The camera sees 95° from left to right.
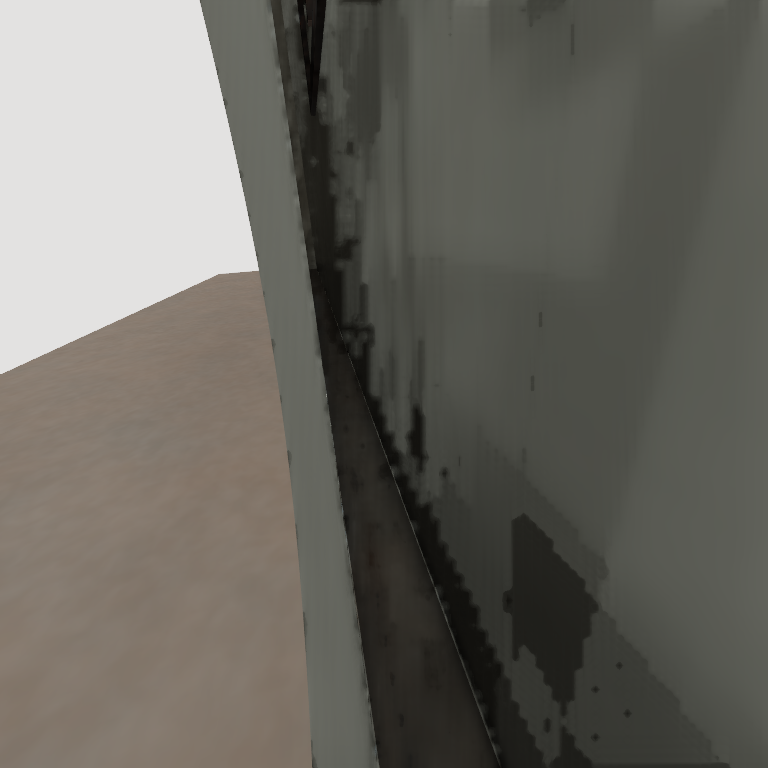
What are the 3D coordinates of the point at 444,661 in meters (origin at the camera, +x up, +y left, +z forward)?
(-0.342, -0.074, 0.433)

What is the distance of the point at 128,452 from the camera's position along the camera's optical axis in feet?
3.017

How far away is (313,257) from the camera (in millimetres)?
5367

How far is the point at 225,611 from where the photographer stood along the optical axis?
0.509 meters

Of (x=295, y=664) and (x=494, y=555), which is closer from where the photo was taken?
(x=494, y=555)

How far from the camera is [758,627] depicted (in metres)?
0.106

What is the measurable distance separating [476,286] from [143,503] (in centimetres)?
80.9

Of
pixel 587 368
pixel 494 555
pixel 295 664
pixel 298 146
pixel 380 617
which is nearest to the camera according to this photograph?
pixel 587 368

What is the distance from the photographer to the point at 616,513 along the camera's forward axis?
0.155 m

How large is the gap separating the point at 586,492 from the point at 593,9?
199 mm

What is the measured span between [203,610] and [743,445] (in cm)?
63.3

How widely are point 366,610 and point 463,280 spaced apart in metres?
0.467

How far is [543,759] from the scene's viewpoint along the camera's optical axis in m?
0.257

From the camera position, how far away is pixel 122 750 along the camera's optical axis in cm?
37.6

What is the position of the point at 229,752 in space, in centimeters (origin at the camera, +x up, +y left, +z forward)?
(-38.6, 16.2, 36.9)

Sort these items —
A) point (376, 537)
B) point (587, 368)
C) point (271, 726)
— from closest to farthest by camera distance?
point (587, 368) < point (271, 726) < point (376, 537)

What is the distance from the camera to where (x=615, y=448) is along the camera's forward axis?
0.151 metres

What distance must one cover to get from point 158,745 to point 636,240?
1.989 ft

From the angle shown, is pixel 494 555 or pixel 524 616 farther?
pixel 494 555

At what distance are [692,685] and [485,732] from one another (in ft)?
1.149

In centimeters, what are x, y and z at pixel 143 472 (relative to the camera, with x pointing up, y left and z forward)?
(-21.0, 57.0, 83.4)

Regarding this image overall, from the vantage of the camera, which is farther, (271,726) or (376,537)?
(376,537)

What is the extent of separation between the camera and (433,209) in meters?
0.318
